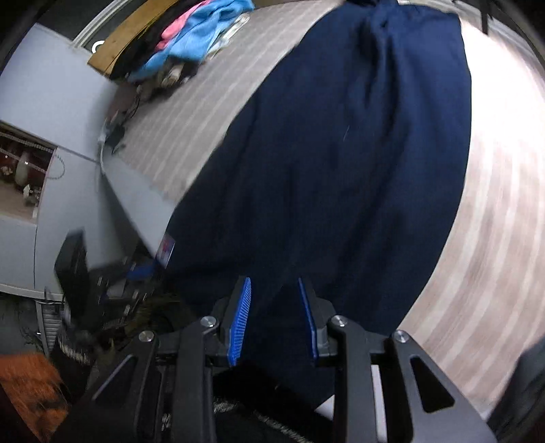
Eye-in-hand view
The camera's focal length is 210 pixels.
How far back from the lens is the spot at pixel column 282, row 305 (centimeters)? Somewhere near 15.8 centimeters.
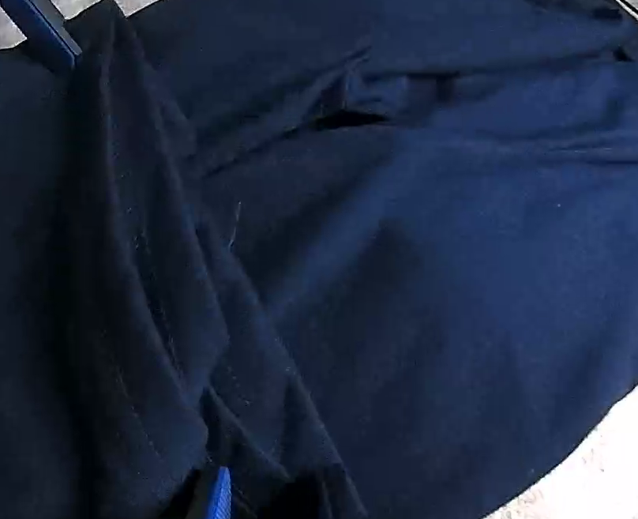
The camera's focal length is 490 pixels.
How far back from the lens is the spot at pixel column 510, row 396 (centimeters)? Somewhere near 14.3 centimeters.
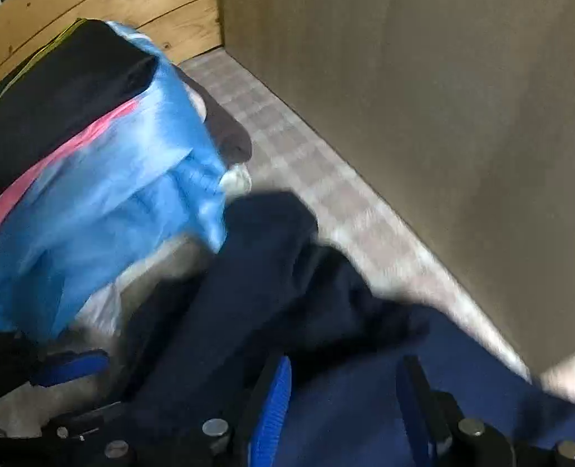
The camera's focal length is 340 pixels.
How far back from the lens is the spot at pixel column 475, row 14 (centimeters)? Somewhere near 11.5 centimeters.
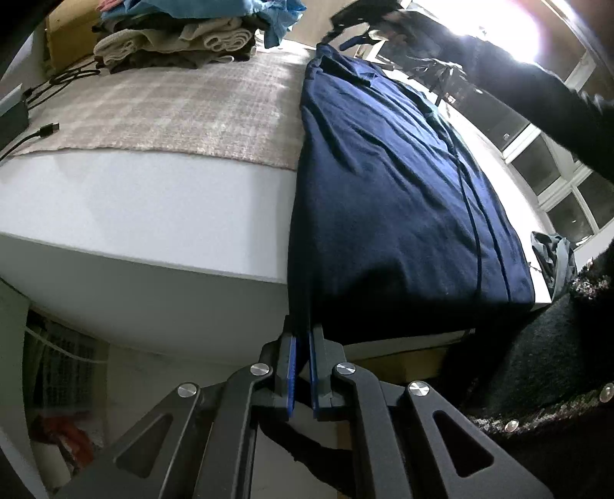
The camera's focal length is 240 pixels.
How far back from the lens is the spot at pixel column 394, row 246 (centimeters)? Somewhere near 13.9 centimeters.
